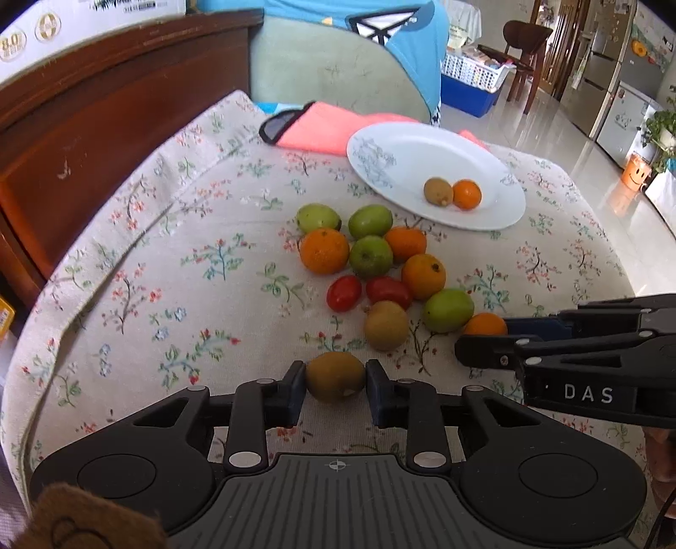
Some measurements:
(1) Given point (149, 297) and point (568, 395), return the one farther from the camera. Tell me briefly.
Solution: My answer is point (149, 297).
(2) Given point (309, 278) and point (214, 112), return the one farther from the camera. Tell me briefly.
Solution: My answer is point (214, 112).
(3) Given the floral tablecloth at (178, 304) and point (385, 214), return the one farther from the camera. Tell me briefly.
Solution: My answer is point (385, 214).
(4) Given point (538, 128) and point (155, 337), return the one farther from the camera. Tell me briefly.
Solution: My answer is point (538, 128).
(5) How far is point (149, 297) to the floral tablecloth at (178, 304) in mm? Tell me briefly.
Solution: I get 26 millimetres.
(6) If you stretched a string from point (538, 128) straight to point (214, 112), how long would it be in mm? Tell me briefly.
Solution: About 2310 millimetres, straight-line.
